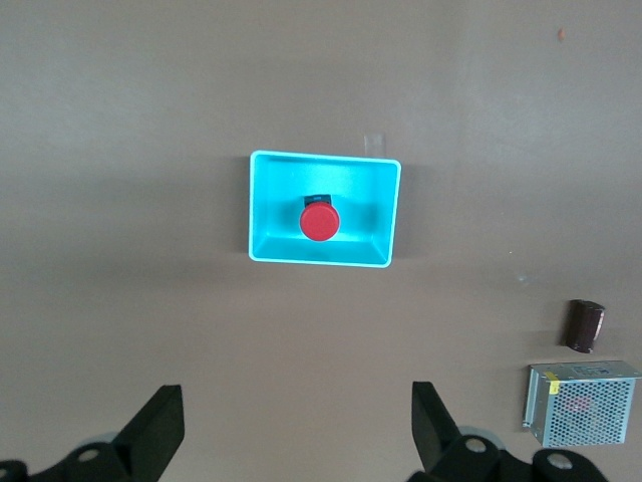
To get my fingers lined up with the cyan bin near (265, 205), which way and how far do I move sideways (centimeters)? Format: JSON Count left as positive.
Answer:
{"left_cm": 6}
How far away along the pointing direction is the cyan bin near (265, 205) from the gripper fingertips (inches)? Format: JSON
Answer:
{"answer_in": 11}
